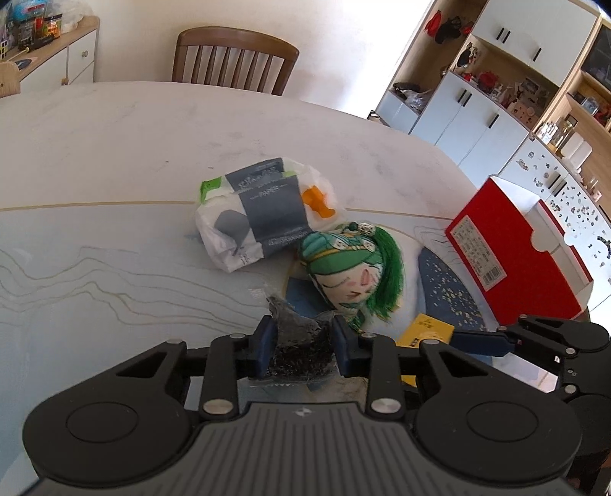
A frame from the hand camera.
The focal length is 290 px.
Query: Seen from the camera, which is farther off, the table at pixel x=115, y=153 or the spot at pixel x=464, y=449? Tell me briefly.
Result: The table at pixel x=115, y=153 sits farther back.
Query: Kindly provide the distance between the red box at pixel x=512, y=248 and the green-haired plush doll at pixel x=355, y=273. Tell me briefly.
Result: About 23 centimeters.
Query: Camera-to-green-haired plush doll at pixel x=355, y=273 range? Tell me briefly.
Result: I'd say 21 centimeters.
Query: the depth at the red box at pixel x=512, y=248? Tell me briefly.
Result: Somewhere near 28 centimeters.
Query: need distance the table at pixel x=115, y=153 to the wooden chair at pixel x=233, y=59
Tell me briefly.
Result: Estimated: 89 centimeters.
Query: Checking: how far is the wooden chair at pixel x=233, y=59 from my camera right now? Tell me briefly.
Result: It's roughly 88 centimeters from the lens.
